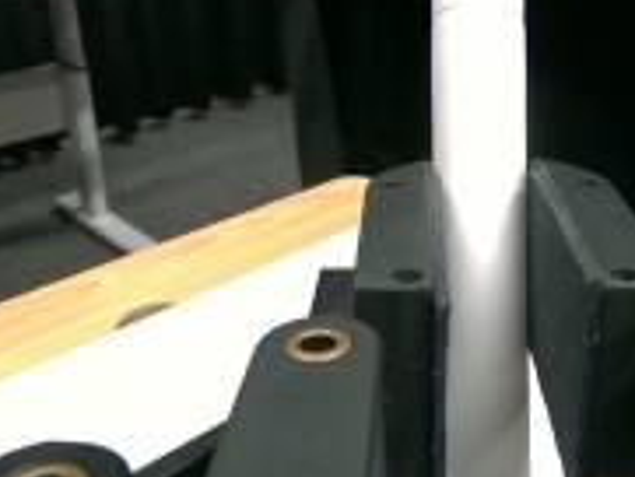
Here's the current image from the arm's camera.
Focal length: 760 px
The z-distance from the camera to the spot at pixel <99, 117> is 227cm.
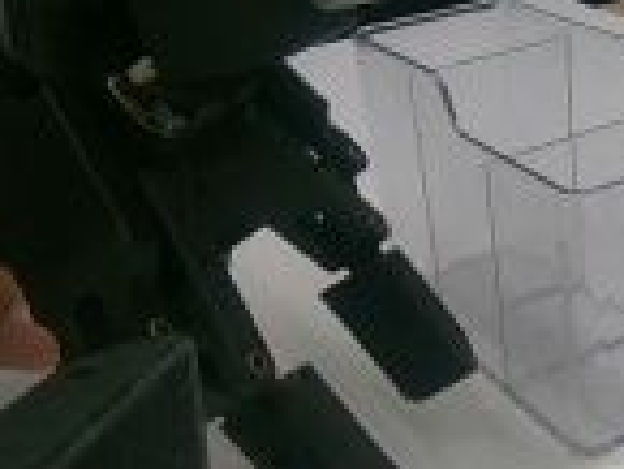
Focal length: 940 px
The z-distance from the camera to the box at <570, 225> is 22cm.
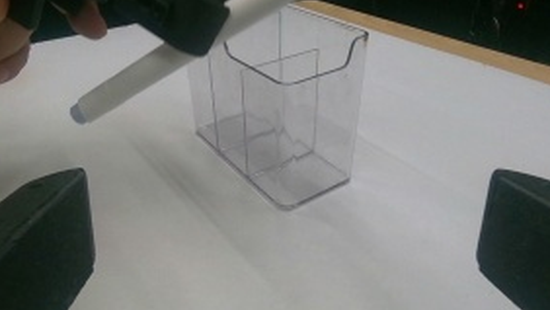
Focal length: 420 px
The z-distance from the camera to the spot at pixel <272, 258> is 23cm.
